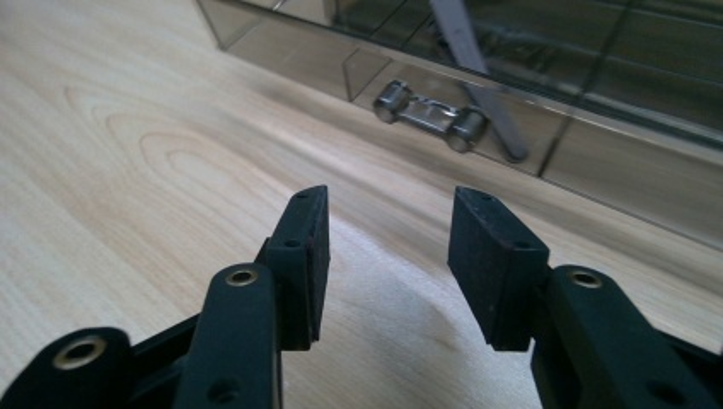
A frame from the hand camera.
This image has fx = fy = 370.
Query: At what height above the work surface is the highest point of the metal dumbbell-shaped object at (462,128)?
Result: It reaches 47mm.
